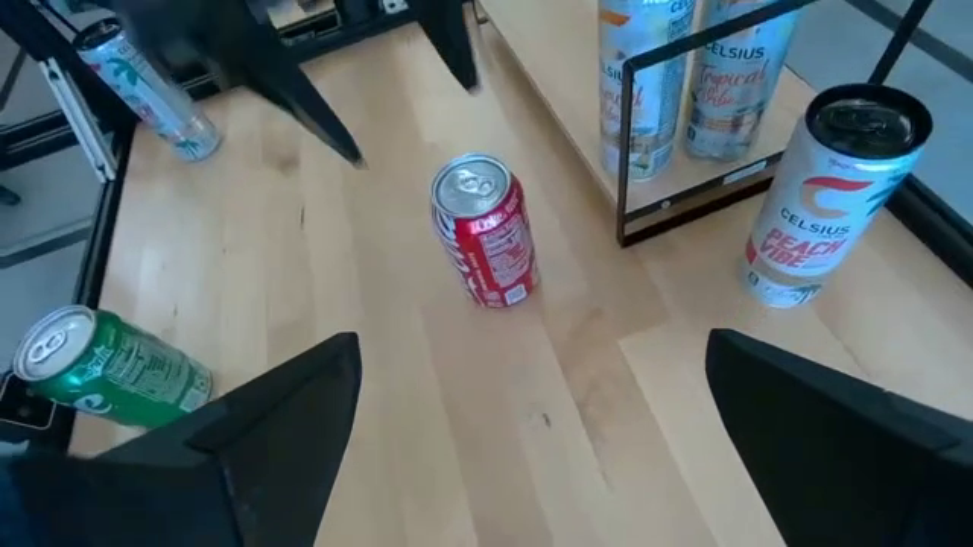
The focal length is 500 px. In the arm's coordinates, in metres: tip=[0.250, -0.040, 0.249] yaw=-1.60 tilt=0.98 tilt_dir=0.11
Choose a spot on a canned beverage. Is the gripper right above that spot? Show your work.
Canned beverage: pixel (859, 137)
Spot straight below the gripper: (587, 527)
Gap right in the picture ≈ 0.159 m
Gap up in the picture ≈ 0.149 m
Picture right, in the arm's axes = (cos(yaw), sin(yaw)) = (cos(-1.60), sin(-1.60)) = (-0.029, -1.000)
Picture up, in the arm's axes = (-sin(yaw), cos(yaw)) = (1.000, -0.029)
Move = gap right · picture right + gap up · picture up = 0.159 · (-0.029, -1.000) + 0.149 · (1.000, -0.029) = (0.144, -0.163) m
New position = tip + move = (0.250, -0.040) + (0.144, -0.163) = (0.394, -0.203) m
Distance to move = √(0.144² + (-0.163)²) = 0.217 m
Lined up (within 0.02 m)? 0.217 ≥ 0.02, so no
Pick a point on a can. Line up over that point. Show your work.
Can: pixel (88, 359)
Spot straight below the gripper: (587, 527)
Gap right in the picture ≈ -0.305 m
Gap up in the picture ≈ 0.091 m
Picture right, in the arm's axes = (cos(yaw), sin(yaw)) = (cos(-1.60), sin(-1.60)) = (-0.029, -1.000)
Picture up, in the arm's axes = (-sin(yaw), cos(yaw)) = (1.000, -0.029)
Move = gap right · picture right + gap up · picture up = -0.305 · (-0.029, -1.000) + 0.091 · (1.000, -0.029) = (0.100, 0.302) m
New position = tip + move = (0.250, -0.040) + (0.100, 0.302) = (0.350, 0.262) m
Distance to move = √(0.100² + 0.302²) = 0.318 m
Lined up before moving (within 0.02 m)? 0.318 ≥ 0.02, so no
